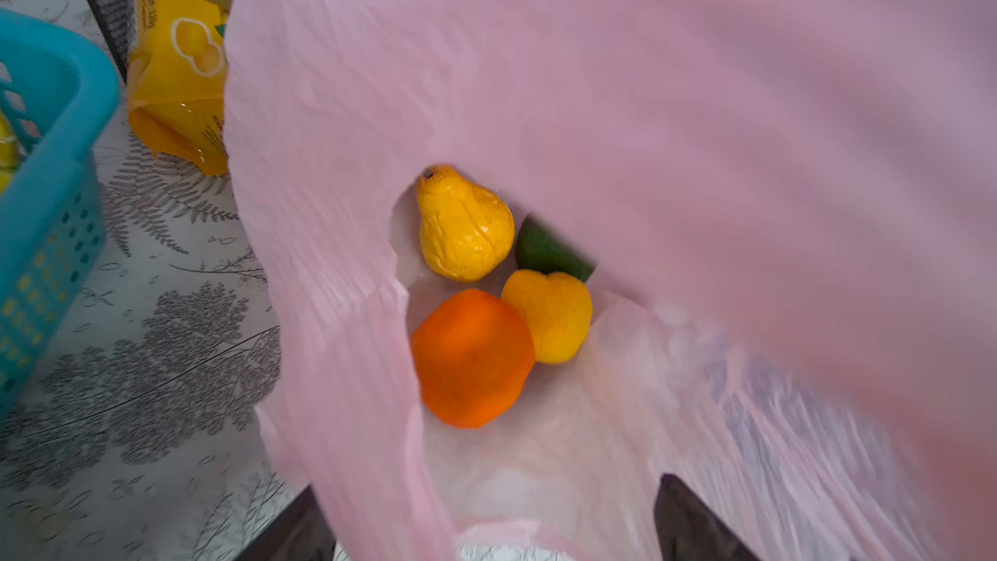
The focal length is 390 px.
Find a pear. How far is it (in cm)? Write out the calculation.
Pixel: (463, 226)
Edge pixels: (420, 226), (514, 220)
Apparent span = √((514 - 420)² + (226 - 220)²) = 94 px
True span ≈ 6.0 cm
Depth = focal length · true span / apparent span = 390 · 6.0 / 94 = 24.9 cm
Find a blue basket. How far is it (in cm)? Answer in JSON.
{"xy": [42, 58], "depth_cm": 17.0}
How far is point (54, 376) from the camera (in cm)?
20.4
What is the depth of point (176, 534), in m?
0.193
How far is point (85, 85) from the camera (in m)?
0.166
